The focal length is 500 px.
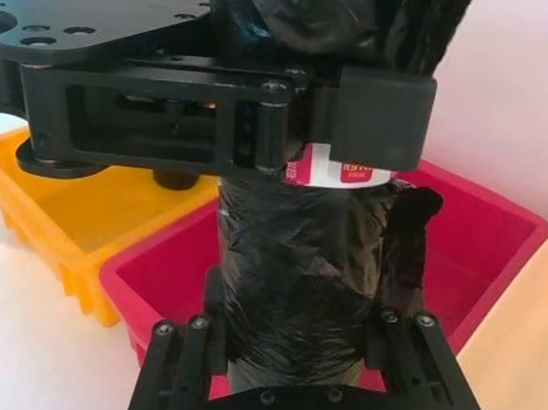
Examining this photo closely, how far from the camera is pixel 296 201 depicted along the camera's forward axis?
120 mm

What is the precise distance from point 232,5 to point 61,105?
0.04m

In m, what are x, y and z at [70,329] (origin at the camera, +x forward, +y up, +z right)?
(0.336, -0.082, -0.135)

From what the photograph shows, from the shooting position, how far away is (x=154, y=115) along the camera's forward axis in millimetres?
95

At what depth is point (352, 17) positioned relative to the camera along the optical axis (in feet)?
0.29

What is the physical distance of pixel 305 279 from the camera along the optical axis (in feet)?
0.44

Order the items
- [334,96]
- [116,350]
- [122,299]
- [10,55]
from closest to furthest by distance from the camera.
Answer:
1. [10,55]
2. [334,96]
3. [122,299]
4. [116,350]

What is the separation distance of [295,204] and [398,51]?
43mm

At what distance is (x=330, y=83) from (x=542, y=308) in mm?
314

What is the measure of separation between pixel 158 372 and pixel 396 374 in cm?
6.2

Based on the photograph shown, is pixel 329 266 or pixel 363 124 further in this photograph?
pixel 329 266

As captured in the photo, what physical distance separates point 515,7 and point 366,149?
11.62 inches

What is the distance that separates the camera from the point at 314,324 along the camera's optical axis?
141 mm

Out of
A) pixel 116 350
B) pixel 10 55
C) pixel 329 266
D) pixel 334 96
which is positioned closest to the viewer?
pixel 10 55

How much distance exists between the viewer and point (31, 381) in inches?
12.27

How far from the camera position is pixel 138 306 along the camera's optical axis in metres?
0.27

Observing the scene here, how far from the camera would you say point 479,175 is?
41.5 centimetres

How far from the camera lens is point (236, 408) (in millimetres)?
112

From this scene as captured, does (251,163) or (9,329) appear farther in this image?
(9,329)

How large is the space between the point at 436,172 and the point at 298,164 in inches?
11.74

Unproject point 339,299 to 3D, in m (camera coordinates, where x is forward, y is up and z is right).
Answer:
(0.138, -0.026, 0.018)

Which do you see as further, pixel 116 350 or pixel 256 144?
pixel 116 350

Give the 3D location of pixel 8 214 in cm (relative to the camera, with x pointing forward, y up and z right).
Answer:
(38.3, -0.7, -20.4)
